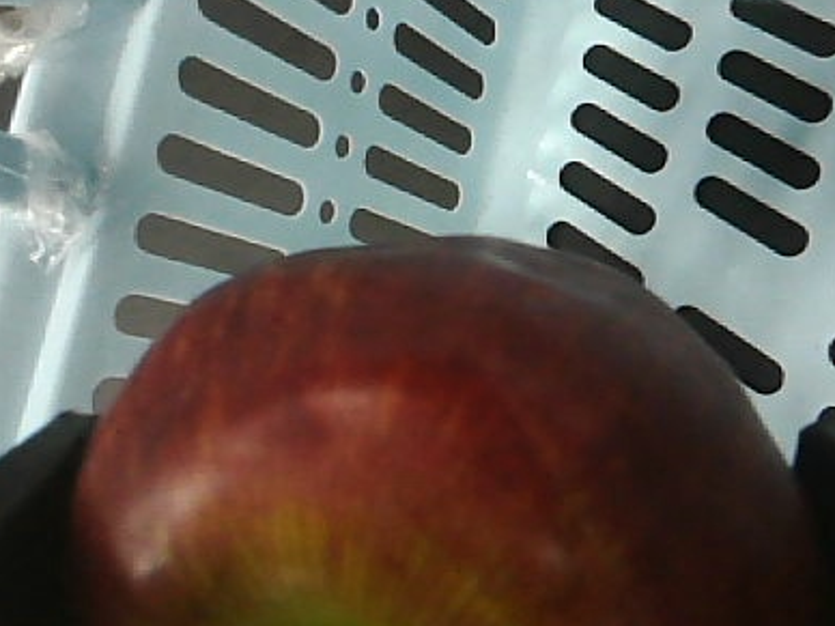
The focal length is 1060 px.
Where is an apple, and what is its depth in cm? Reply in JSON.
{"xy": [433, 510], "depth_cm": 8.0}
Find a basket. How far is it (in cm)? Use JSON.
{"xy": [769, 33], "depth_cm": 28.4}
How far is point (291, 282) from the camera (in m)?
0.096
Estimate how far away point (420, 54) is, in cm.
27.5
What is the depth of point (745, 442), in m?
0.092
